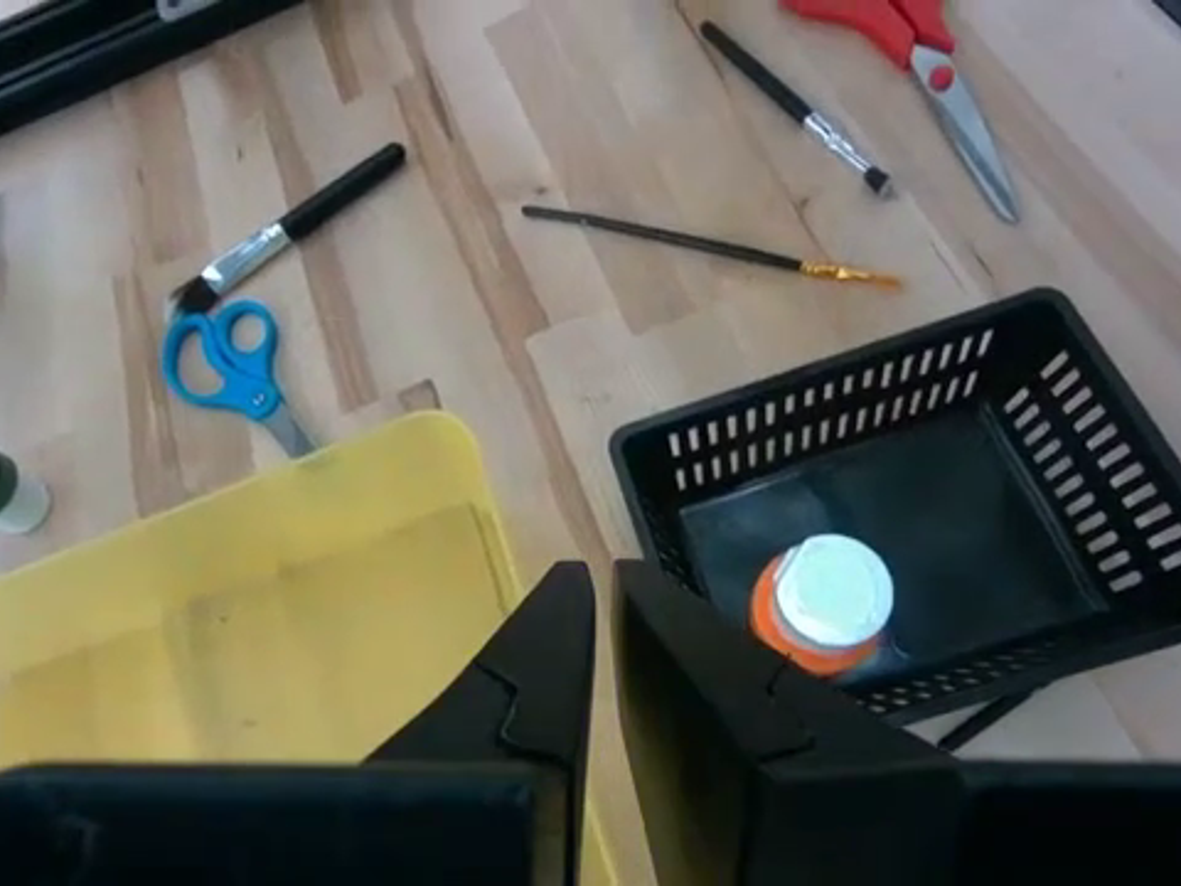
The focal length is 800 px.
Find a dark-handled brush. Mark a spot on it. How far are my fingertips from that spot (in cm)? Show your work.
Where the fingertips would meet: at (602, 590), depth ≈ 11.0 cm
Dark-handled brush: at (195, 296), depth ≈ 38.9 cm
Forward = object depth - fingertip depth = 38.9 - 11.0 = 27.9 cm
Right of the fingertips ≈ -17.3 cm
Down from the fingertips ≈ -9.5 cm
Total distance = sqrt(forward^2 + right^2 + down^2) = sqrt(27.9^2 + (-17.3)^2 + (-9.5)^2) = 34.2 cm
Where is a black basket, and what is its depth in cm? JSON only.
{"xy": [960, 444], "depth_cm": 29.4}
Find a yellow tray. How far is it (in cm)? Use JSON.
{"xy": [244, 631], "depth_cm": 32.4}
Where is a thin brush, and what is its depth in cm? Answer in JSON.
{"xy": [820, 269], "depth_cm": 33.2}
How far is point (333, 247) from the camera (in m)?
0.394
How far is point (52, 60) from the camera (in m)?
0.470
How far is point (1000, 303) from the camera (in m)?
0.256
